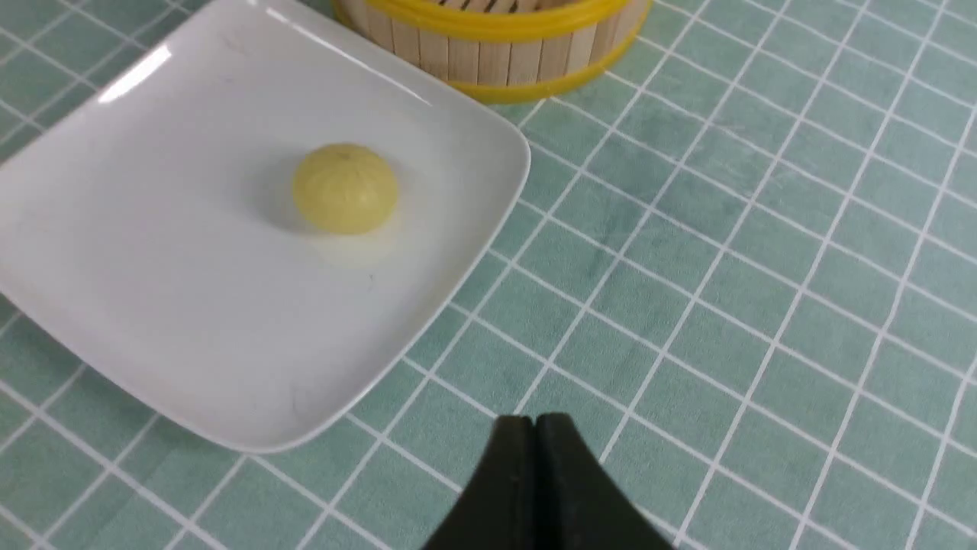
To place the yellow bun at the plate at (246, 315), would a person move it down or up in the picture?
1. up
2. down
2.
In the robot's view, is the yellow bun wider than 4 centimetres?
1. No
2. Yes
2.
